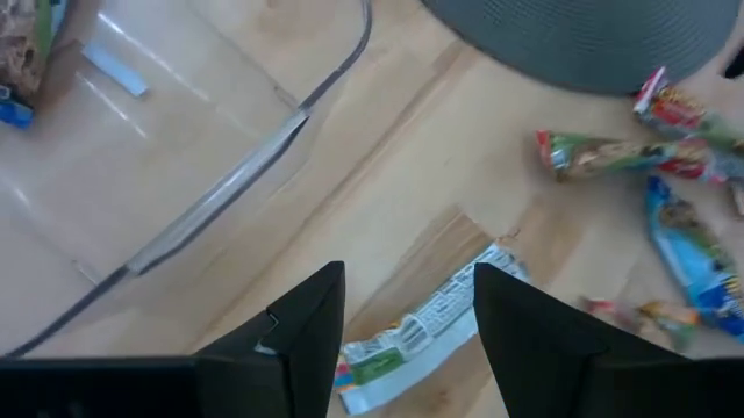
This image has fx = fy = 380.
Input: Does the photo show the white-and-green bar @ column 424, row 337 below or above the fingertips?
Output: below
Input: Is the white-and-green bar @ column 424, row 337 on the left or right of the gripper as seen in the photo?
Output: right
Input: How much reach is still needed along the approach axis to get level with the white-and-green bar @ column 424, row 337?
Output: 0.062 m
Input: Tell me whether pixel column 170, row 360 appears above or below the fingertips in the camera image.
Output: below
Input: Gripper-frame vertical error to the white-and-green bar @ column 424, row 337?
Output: down 0.070 m
